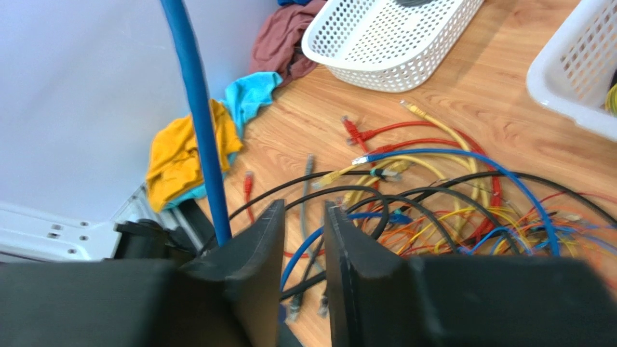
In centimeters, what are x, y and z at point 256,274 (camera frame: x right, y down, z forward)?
(-1.2, 2.5, 7.6)

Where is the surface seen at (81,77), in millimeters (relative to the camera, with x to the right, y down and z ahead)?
(-412, -174, 567)

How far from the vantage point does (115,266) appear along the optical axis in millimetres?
34

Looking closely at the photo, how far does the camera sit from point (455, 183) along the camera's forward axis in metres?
0.365

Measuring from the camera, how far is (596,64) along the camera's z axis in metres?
0.318

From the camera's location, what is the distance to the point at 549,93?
0.281 m

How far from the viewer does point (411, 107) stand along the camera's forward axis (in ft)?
1.427

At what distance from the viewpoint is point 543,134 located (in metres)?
0.356

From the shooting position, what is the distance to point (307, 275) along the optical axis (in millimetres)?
415

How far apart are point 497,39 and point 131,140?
2.307 ft

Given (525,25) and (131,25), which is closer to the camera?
(525,25)

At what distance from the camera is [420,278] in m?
0.035

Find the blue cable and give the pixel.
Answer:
[195, 108]

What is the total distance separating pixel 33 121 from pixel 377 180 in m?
0.610

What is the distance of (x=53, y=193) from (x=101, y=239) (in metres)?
0.349

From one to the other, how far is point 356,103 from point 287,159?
15.2 centimetres

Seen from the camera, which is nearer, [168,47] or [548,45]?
[548,45]

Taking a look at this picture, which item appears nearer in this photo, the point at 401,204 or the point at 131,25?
the point at 401,204
